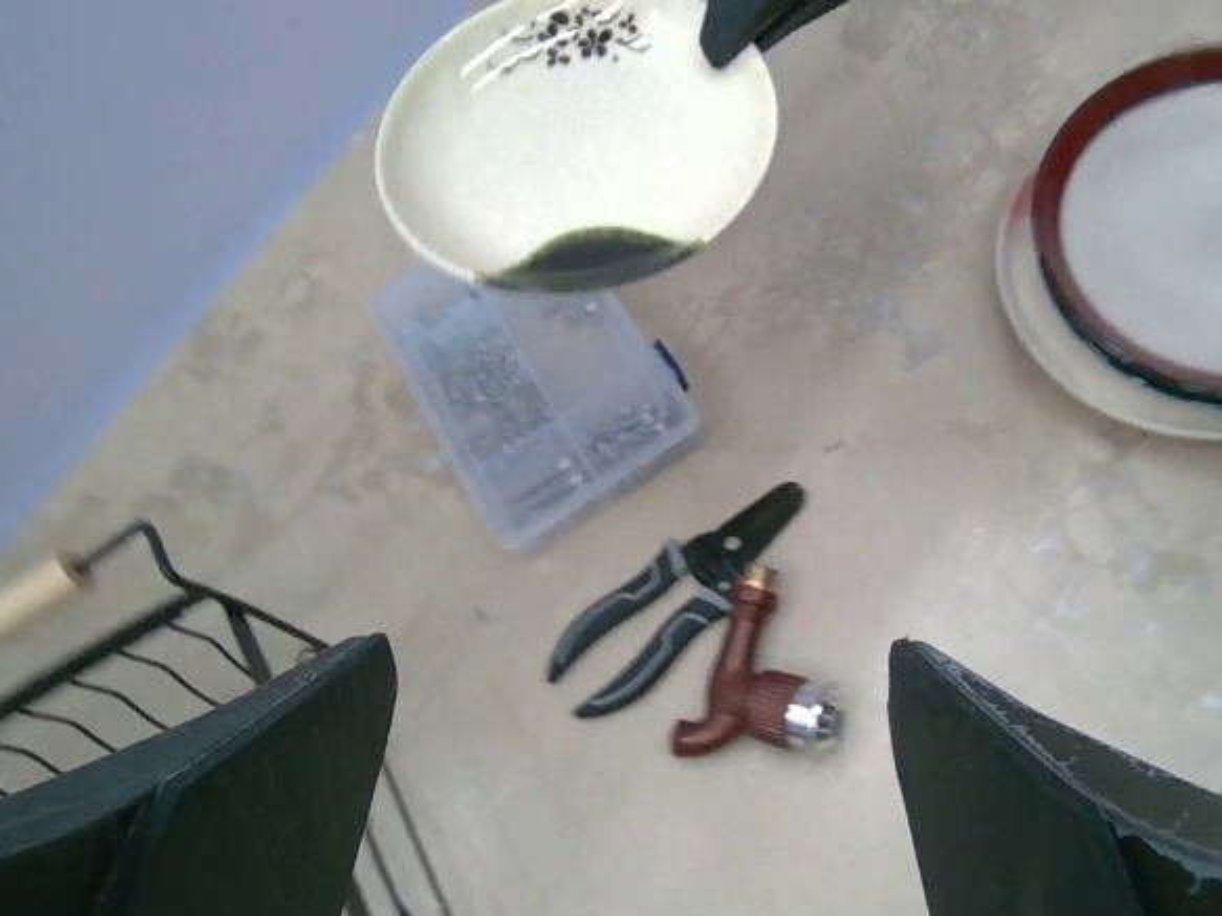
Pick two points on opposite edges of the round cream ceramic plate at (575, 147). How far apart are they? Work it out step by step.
Physical size ≈ 15.2 cm
Edge pixels: (376, 145), (774, 145)
Size in the image = 774 - 376 = 398 px
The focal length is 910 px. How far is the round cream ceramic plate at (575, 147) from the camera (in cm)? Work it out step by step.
Distance from the camera = focal length * physical size / size in the image = 910 * 15.2 / 398 = 34.8 cm
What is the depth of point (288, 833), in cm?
10.8
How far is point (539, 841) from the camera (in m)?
0.486
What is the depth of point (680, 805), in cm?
47.7
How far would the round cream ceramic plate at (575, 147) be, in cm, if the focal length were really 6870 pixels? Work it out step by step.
Distance from the camera = focal length * physical size / size in the image = 6870 * 15.2 / 398 = 262.4 cm
